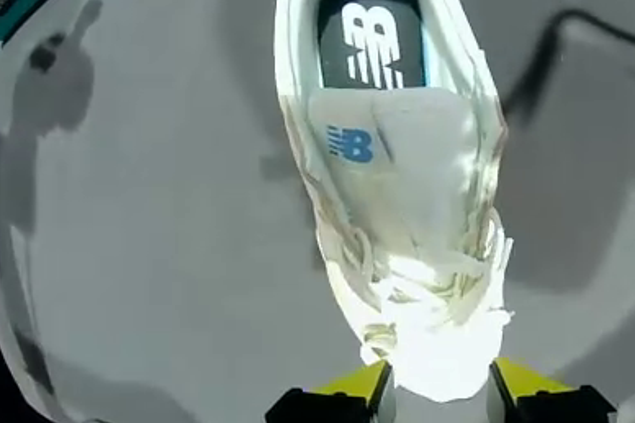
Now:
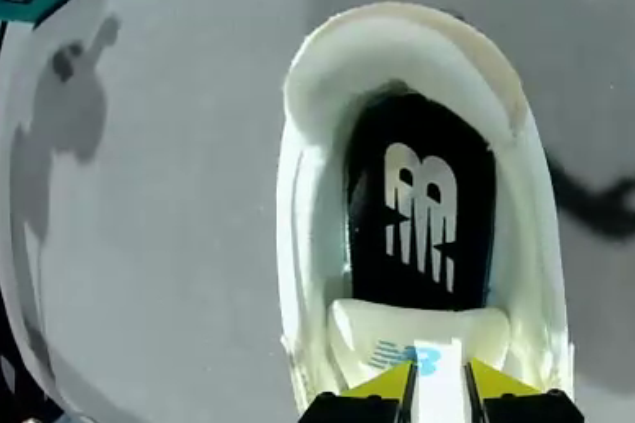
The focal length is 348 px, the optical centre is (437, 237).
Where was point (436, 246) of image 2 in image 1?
[386, 66]
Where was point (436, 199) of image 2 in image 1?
[381, 33]
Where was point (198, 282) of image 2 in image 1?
[189, 186]
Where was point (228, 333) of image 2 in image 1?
[218, 228]
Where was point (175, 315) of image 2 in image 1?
[168, 231]
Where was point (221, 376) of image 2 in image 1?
[214, 281]
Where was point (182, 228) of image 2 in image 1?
[173, 141]
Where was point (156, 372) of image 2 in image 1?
[151, 312]
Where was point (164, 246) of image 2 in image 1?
[156, 165]
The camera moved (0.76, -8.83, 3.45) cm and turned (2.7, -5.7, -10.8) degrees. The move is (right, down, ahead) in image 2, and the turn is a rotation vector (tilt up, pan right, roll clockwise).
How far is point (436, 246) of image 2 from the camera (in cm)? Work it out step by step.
Same point in image 1: (386, 66)
Lens distortion: too large to triangulate
Depth ≈ 14.0 cm
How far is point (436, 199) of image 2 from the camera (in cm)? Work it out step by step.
Same point in image 1: (381, 33)
Lens distortion: too large to triangulate
Depth ≈ 13.4 cm
